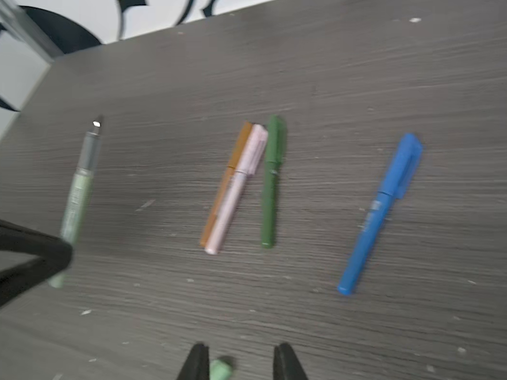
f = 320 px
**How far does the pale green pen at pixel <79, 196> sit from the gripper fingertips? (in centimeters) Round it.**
Roughly 19 cm

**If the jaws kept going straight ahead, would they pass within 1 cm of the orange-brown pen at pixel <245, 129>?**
No

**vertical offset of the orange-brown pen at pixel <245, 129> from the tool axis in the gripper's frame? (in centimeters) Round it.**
Down by 3 cm

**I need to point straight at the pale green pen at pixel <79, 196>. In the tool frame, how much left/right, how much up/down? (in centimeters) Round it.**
Left by 12 cm / down by 3 cm

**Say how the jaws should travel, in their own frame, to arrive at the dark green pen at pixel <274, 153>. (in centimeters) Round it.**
Right by 4 cm / down by 4 cm / forward by 24 cm

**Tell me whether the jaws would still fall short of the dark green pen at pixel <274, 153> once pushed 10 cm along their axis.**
Yes

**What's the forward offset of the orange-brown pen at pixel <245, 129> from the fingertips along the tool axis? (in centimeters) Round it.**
Roughly 28 cm

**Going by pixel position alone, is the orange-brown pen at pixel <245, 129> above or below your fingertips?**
Above

